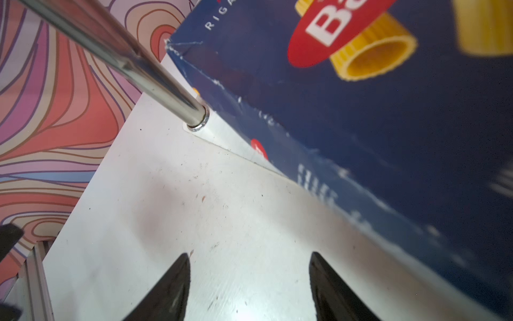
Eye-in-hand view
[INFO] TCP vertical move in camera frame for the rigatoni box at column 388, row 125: Up.
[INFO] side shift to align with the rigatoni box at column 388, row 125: Right: 4.1 centimetres.
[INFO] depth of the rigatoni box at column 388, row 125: 5.0 centimetres.
